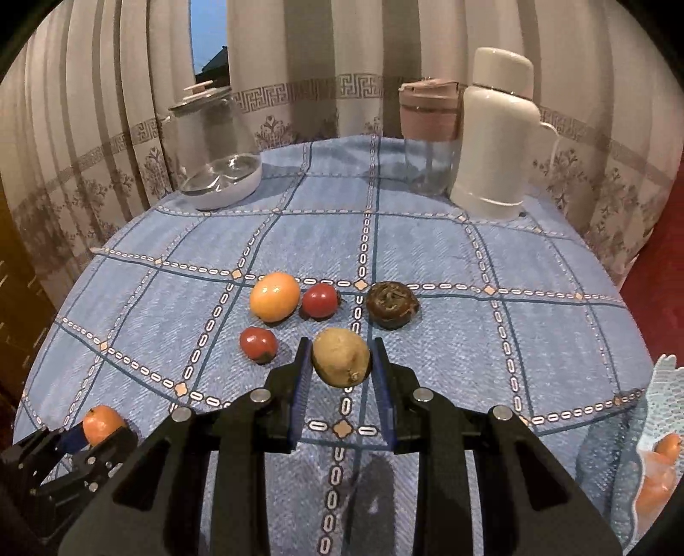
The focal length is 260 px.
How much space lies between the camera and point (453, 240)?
277 mm

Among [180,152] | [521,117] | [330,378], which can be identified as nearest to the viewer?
[330,378]

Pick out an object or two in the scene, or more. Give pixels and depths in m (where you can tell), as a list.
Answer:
- patterned curtain [107,150]
- glass kettle [218,150]
- dark brown wrinkled fruit [392,305]: 0.197 m
- yellowish-brown oval fruit [341,357]: 0.105 m
- small red fruit [257,344]: 0.176 m
- yellow-orange round fruit [275,296]: 0.200 m

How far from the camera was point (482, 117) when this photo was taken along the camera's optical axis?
9.79 inches

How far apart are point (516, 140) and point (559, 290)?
7.55 inches

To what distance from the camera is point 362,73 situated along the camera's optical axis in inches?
13.96

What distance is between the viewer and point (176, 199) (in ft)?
1.356

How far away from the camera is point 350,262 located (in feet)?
0.850

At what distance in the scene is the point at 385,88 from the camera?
0.418m

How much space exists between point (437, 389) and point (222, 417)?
14.6 cm

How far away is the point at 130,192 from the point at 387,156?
0.690 meters

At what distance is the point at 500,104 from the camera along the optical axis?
222 millimetres

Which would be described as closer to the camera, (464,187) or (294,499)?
(294,499)

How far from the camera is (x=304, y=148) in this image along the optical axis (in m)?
0.453

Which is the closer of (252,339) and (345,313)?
(252,339)

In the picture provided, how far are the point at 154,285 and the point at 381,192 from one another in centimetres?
33.3

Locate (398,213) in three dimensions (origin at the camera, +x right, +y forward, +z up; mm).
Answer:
(77, 325, 86)

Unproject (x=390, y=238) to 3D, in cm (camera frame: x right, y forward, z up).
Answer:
(5.6, 28.3, 4.5)
